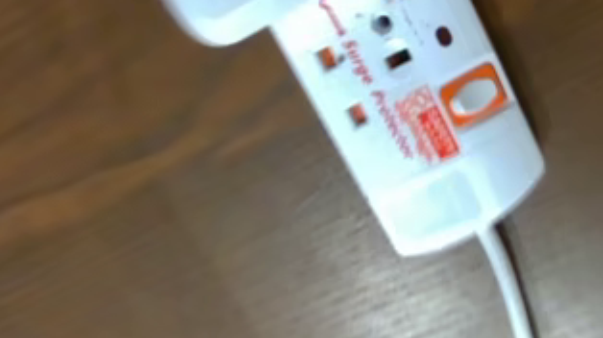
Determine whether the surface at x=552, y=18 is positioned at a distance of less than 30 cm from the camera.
Yes.
